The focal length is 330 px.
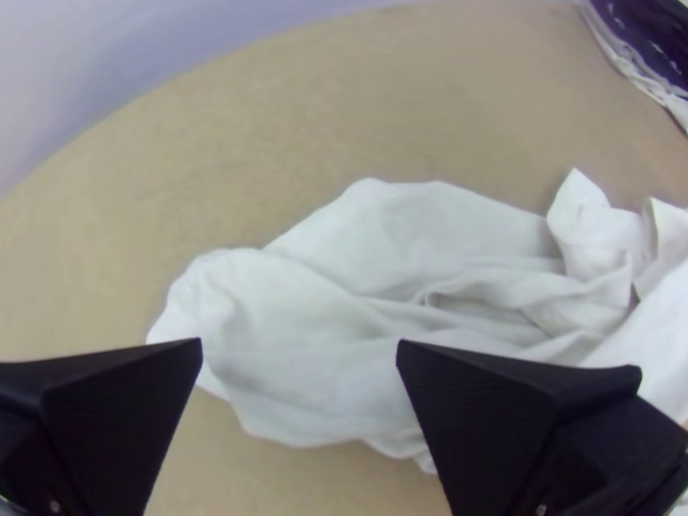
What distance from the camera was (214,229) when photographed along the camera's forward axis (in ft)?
0.68

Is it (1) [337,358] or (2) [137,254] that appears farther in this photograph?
(2) [137,254]

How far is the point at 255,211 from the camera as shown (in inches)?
8.33

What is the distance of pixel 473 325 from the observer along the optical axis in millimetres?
174

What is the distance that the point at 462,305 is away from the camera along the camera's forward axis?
177 mm

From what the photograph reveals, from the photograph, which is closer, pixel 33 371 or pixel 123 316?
pixel 33 371

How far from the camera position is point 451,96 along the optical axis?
248 mm

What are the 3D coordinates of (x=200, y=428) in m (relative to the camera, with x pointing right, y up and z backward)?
(-0.082, -0.102, -0.163)

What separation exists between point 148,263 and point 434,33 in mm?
351

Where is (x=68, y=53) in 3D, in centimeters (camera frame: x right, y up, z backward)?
(-33.0, 26.4, -24.0)

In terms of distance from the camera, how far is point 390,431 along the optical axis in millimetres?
150

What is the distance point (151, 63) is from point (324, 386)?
446 millimetres

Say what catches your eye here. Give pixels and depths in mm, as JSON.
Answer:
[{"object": "white cloth", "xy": [360, 315], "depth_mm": 164}]

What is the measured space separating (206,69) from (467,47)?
27.1 centimetres

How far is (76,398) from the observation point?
0.04 metres

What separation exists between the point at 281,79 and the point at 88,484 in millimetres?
300

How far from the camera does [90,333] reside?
18.2cm

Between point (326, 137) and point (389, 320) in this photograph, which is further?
point (326, 137)
